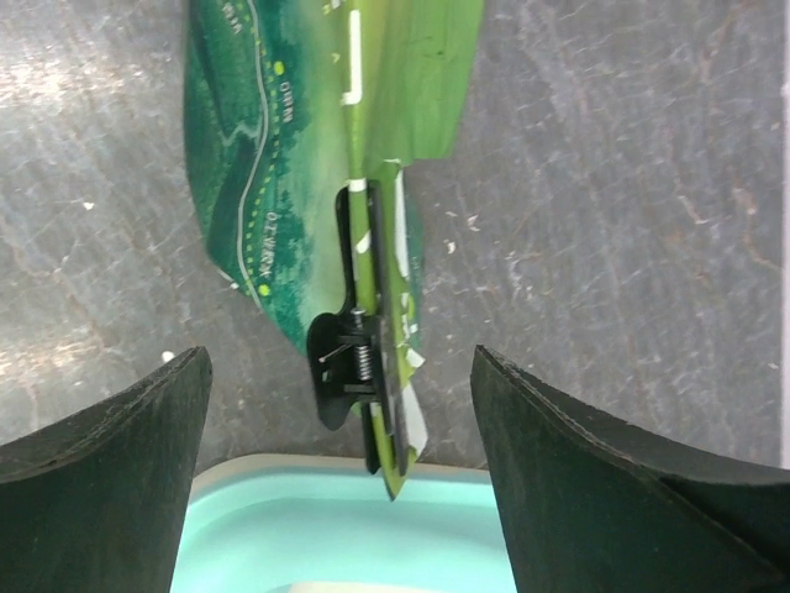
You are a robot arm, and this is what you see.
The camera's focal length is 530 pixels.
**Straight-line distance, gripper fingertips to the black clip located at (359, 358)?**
8 mm

